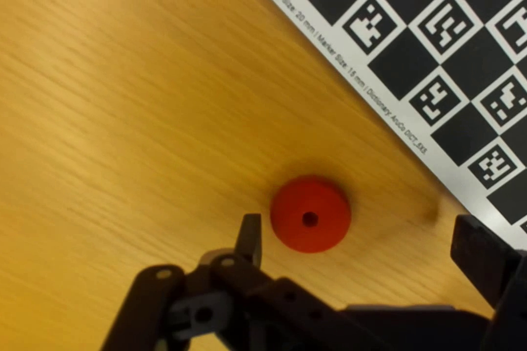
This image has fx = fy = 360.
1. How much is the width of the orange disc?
36 mm.
